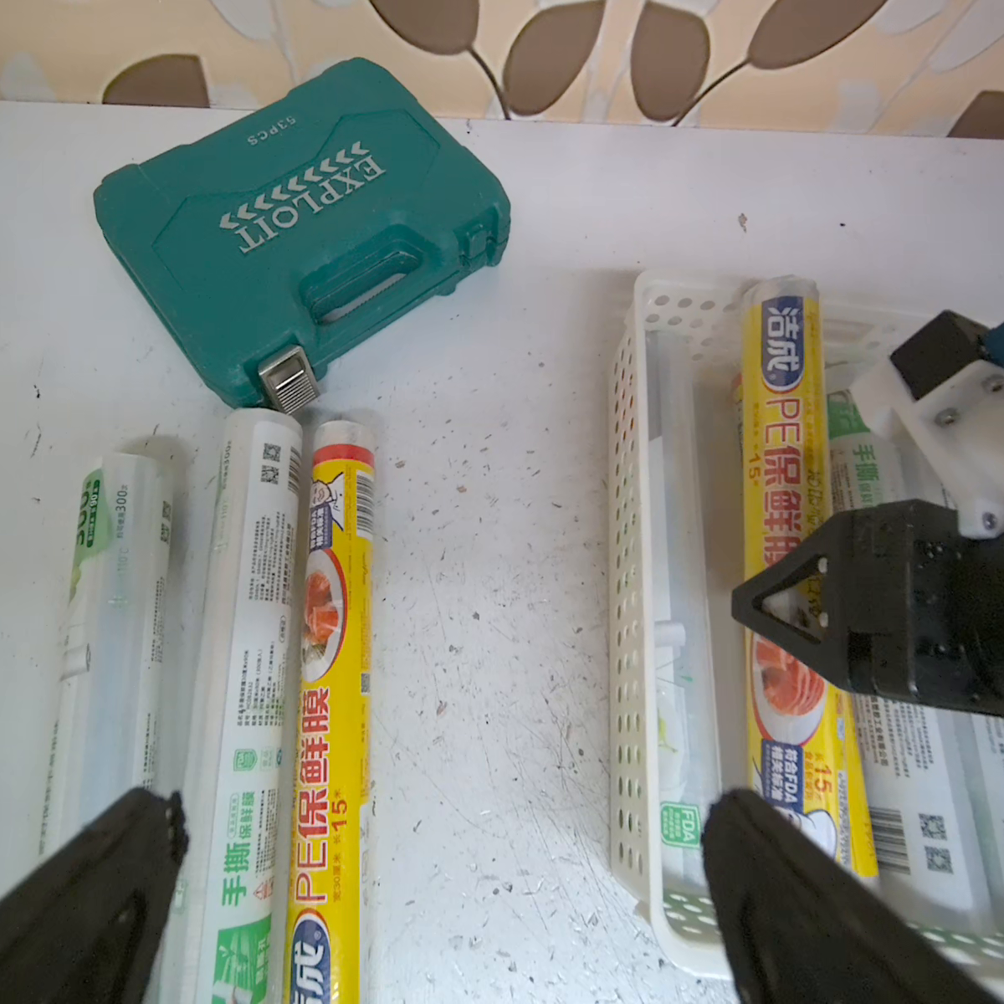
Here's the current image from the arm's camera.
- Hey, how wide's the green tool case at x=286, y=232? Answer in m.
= 0.241
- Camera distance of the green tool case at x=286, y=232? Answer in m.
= 0.379
